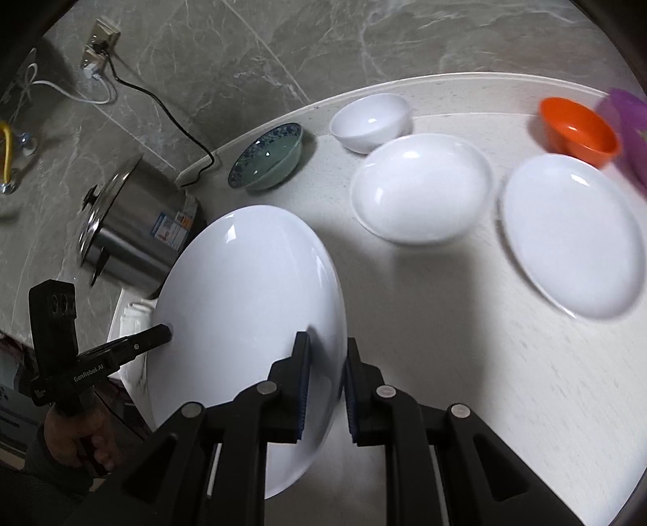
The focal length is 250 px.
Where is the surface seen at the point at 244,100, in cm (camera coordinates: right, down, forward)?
(-13.3, -29.9, 31.7)

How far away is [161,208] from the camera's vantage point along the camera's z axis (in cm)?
31.9

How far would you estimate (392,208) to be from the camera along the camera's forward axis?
23.7 centimetres

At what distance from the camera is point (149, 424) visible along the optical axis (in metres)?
0.29

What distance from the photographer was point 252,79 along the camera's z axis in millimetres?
274

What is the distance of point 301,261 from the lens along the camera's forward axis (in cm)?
14.8

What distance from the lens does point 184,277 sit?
212 mm

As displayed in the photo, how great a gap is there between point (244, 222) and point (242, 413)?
0.15 meters

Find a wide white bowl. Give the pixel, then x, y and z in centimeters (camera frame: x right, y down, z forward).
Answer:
(420, 188), at (9.9, -9.4, 22.9)

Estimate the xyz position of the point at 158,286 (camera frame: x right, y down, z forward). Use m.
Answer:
(-0.289, 0.010, 0.362)

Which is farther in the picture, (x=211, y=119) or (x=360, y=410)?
(x=211, y=119)

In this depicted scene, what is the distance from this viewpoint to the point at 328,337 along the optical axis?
0.12 meters

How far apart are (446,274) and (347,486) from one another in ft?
0.64

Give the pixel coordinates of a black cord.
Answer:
(172, 118)

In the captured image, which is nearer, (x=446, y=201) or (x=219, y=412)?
(x=219, y=412)

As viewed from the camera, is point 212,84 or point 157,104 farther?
point 157,104

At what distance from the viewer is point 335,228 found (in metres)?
0.26

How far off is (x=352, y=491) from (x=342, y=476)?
1.6 centimetres

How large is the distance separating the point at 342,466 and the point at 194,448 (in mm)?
160
